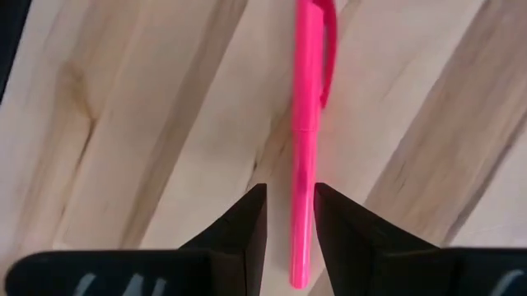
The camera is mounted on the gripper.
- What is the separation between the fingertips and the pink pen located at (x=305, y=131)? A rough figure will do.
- 1 in
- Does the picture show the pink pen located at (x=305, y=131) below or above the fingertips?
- above
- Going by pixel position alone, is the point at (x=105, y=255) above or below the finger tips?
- below
